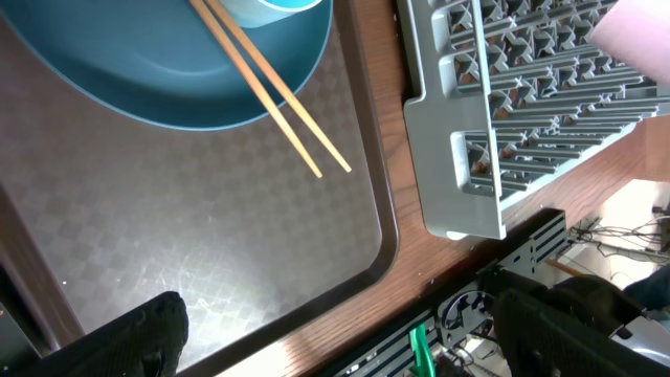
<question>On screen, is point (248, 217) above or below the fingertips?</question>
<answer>above</answer>
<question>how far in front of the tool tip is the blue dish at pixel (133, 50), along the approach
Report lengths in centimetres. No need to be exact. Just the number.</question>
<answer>18</answer>
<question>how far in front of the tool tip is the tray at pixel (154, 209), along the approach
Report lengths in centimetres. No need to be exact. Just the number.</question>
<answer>15</answer>
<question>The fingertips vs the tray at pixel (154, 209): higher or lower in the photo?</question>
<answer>lower</answer>
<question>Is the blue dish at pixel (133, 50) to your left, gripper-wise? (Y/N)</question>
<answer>Y</answer>
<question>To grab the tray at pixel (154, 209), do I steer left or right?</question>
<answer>left</answer>
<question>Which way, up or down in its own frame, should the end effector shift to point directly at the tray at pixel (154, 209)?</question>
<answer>down</answer>
